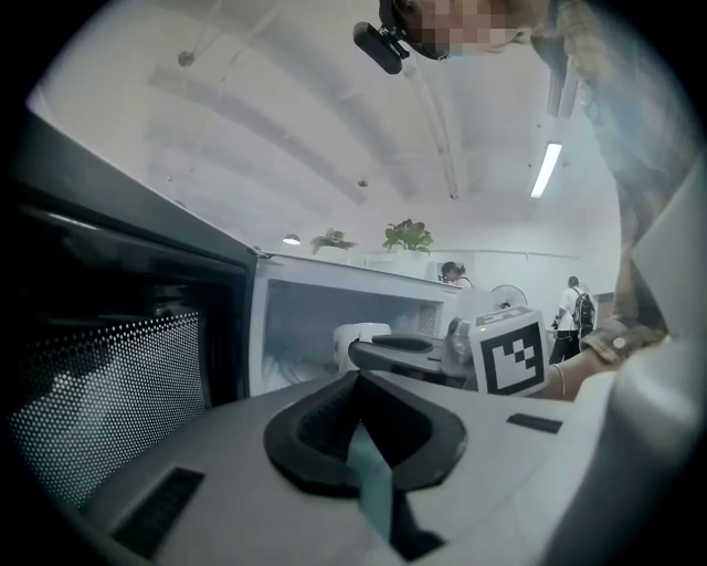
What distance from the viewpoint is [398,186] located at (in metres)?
3.447

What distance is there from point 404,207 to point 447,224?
3.751 feet

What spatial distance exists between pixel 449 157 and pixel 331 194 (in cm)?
292.5

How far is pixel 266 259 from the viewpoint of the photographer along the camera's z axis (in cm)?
18.2

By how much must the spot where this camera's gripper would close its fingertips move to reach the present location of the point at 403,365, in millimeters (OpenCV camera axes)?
(38, 24, 35)

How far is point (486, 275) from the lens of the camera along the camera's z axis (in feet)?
9.522

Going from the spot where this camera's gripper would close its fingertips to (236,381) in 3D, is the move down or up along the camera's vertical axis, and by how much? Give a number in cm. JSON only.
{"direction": "down", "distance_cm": 4.7}

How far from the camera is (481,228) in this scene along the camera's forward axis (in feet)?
9.654

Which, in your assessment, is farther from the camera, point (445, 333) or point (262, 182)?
point (262, 182)

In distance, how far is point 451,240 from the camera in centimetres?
329.8

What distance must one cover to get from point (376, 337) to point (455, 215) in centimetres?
406.7

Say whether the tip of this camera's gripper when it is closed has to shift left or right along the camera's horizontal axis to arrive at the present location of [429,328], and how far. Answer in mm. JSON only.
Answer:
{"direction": "right", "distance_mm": 134}

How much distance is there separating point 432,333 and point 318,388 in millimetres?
268

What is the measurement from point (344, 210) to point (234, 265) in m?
5.136

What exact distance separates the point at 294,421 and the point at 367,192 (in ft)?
14.925

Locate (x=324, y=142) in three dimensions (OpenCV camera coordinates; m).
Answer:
(-0.574, -2.620, 2.497)

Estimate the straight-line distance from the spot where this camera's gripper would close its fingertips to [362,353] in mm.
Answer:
69

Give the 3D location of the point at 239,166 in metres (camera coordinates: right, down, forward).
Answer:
(-2.641, -2.677, 2.859)

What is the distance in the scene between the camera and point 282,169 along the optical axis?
3.180 meters

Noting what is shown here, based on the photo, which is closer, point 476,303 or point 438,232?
point 476,303

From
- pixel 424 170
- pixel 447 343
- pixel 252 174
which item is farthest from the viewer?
pixel 252 174

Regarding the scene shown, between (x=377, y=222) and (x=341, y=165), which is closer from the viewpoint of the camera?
(x=341, y=165)

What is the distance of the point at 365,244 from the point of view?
172.45 inches

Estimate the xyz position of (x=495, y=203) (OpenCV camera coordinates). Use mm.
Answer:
(3000, -1714, 2736)

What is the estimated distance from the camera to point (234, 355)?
0.438 feet

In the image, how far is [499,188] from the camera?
250.4cm

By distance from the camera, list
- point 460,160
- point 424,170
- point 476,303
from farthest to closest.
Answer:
point 424,170 → point 460,160 → point 476,303
